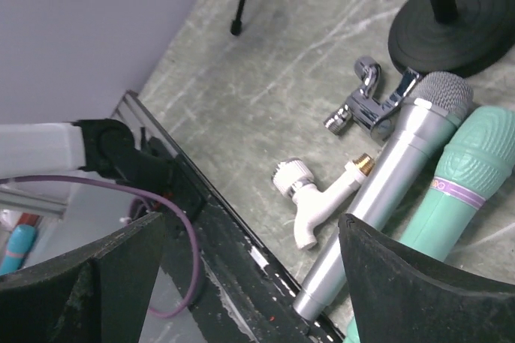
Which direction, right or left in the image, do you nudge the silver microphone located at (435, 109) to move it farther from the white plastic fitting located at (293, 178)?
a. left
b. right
b

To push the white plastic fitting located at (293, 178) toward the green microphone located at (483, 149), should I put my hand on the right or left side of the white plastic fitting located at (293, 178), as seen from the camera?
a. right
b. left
b

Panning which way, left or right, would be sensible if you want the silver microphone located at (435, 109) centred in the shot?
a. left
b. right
b

